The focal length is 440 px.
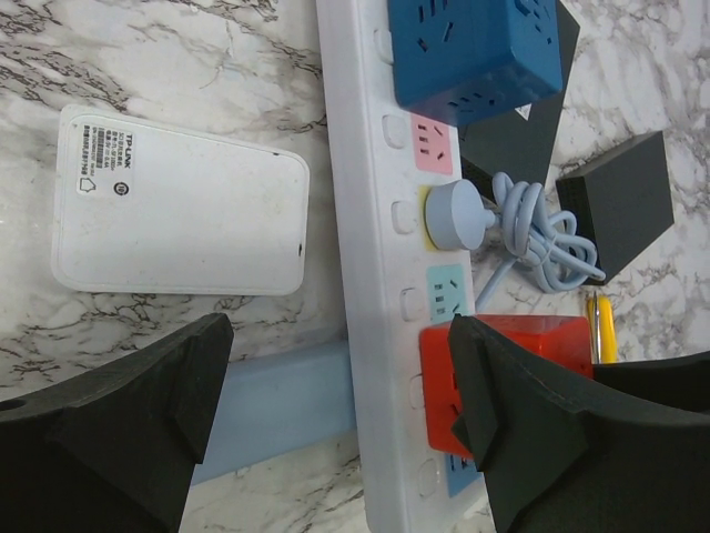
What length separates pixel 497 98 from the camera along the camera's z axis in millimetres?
201

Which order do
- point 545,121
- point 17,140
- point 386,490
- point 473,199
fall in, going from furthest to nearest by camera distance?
point 545,121 > point 473,199 > point 386,490 > point 17,140

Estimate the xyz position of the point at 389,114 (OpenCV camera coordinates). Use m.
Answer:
(0.015, -0.075, 0.206)

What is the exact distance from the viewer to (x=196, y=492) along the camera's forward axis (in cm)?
21.1

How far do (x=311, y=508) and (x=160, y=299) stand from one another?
147 mm

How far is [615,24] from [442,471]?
0.449 meters

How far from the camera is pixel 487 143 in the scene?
11.10 inches

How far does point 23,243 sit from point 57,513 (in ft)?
0.459

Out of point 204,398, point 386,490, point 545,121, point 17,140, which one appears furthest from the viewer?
point 545,121

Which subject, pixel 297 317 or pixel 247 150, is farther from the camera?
pixel 297 317

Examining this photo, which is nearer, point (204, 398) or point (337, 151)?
point (204, 398)

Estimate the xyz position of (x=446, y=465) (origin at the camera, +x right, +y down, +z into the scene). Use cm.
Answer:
(4.4, 9.7, 21.7)

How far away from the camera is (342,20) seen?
20.2cm

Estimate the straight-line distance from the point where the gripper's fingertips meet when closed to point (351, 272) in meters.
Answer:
0.064

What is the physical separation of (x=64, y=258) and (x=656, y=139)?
500 millimetres

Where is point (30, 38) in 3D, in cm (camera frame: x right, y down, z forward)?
(-12.8, -9.1, 16.8)

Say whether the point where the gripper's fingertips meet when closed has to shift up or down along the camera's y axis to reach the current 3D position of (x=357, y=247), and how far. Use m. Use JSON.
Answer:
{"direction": "up", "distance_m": 0.031}

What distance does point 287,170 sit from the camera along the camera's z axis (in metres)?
0.208

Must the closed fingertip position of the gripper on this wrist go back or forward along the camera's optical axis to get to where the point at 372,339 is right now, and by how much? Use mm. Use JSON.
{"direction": "forward", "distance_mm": 53}

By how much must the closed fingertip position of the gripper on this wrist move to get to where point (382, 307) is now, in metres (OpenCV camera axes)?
(0.017, -0.003, 0.049)

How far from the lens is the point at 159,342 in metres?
0.115

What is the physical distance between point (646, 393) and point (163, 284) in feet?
0.718

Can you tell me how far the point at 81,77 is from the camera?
0.178 meters

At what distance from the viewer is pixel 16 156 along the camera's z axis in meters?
0.167

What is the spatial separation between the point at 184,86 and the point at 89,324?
11.5cm

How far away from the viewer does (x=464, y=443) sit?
186mm

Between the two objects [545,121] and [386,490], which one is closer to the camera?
[386,490]
